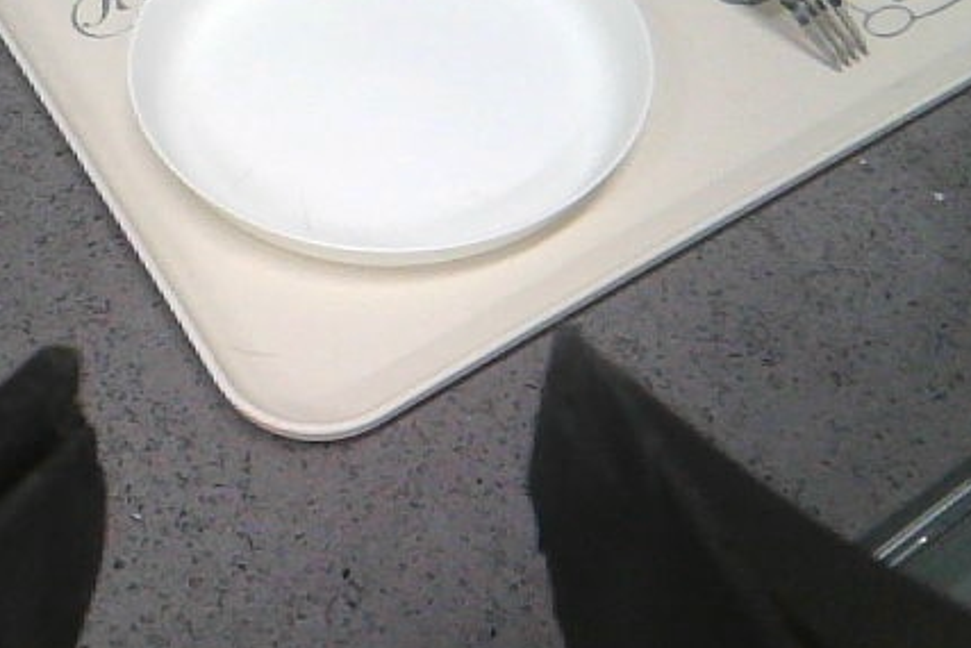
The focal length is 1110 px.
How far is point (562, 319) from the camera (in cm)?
33.7
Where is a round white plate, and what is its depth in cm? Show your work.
Position in the image: (394, 76)
Edges: (130, 76), (651, 76)
Apparent span = 651 - 130 = 521 px
Actual span ≈ 18.0 cm
Distance from the camera = focal length * actual span / apparent span = 1110 * 18.0 / 521 = 38.3 cm
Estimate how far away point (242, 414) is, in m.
0.32
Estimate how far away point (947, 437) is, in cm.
30.8
